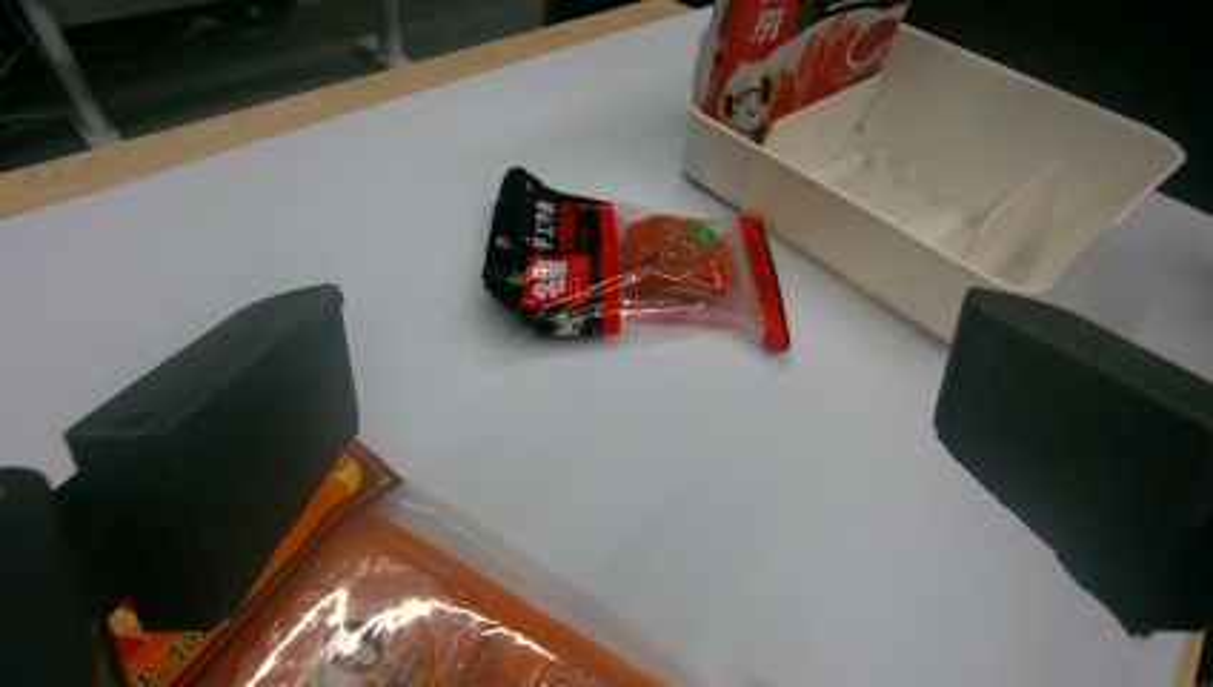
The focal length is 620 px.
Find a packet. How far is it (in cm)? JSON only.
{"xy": [596, 264], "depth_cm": 31.4}
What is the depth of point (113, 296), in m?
0.283
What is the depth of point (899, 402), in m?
0.301
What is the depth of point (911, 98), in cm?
40.3
